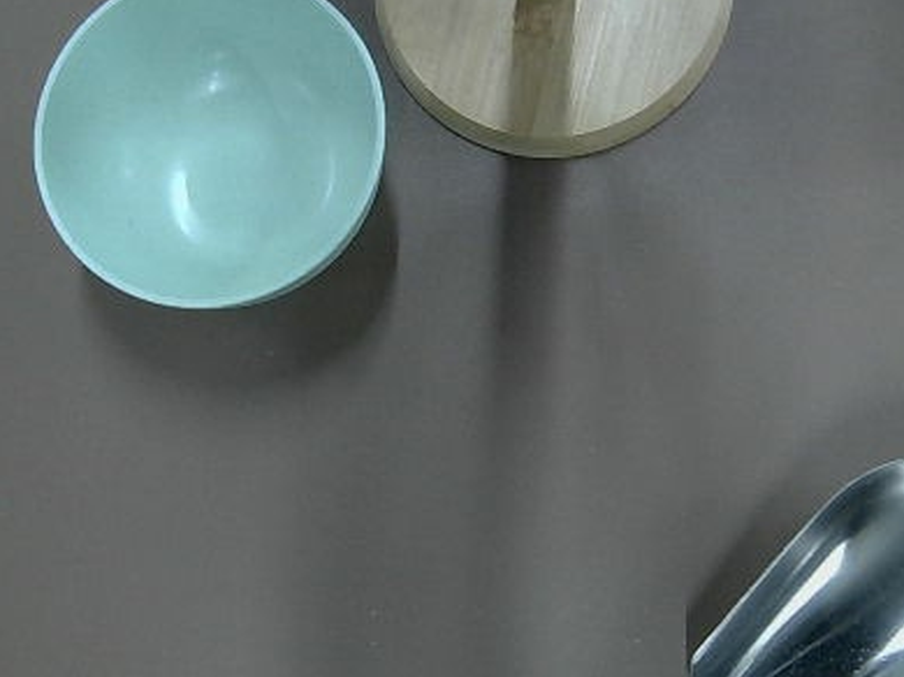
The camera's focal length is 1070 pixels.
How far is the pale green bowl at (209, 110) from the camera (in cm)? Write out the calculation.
True size ≈ 13.3 cm
Edge pixels: (35, 135), (383, 135)
Size in the image = 383 − 35 = 348 px
Depth = focal length × true size ÷ size in the image = 1070 × 13.3 ÷ 348 = 40.9 cm
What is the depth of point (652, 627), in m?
0.424
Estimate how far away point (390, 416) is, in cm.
44.2
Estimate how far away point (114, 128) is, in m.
0.432
